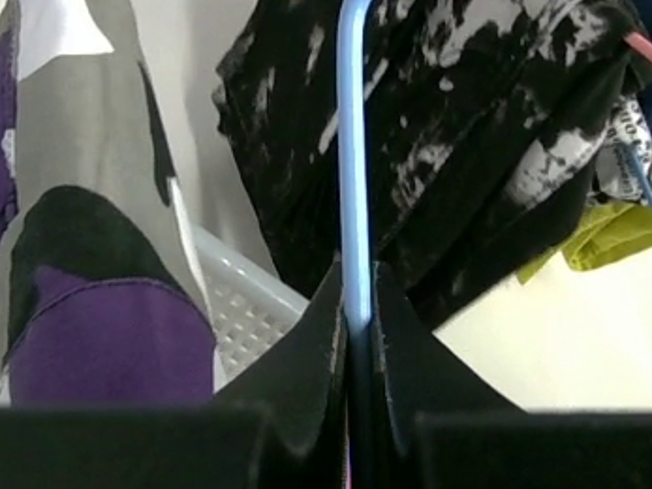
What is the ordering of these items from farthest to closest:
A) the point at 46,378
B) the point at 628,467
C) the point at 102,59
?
the point at 102,59 → the point at 46,378 → the point at 628,467

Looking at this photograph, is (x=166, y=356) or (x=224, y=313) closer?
(x=166, y=356)

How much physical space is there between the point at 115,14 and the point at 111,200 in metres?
0.073

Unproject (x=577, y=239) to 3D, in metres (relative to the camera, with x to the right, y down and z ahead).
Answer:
(0.190, -0.004, 0.543)

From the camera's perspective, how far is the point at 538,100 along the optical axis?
28.6cm

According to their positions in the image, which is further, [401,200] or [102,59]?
[401,200]

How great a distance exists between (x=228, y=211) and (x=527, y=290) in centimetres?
26.7

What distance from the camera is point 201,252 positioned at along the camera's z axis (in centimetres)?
32.7

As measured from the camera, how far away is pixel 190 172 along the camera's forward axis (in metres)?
0.528

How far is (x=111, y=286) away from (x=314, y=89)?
0.230m

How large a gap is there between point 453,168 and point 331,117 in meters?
0.081

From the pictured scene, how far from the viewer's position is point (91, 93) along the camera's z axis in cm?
21.3

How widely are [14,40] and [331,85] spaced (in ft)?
0.575

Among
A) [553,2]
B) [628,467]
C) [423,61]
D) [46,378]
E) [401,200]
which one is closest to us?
[628,467]

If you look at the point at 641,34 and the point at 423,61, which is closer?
the point at 641,34

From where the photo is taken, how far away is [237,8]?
0.617 meters

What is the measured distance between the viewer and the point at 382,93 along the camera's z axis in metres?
0.339

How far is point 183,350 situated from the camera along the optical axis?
18.1 cm

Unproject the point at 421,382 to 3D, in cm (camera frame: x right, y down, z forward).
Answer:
(1.1, 1.6, 8.7)

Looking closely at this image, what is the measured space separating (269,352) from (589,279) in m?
0.614

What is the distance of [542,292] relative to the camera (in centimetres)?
62.6

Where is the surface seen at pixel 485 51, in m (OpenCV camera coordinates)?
(0.065, -0.079, 0.288)

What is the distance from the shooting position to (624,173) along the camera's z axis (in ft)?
1.051
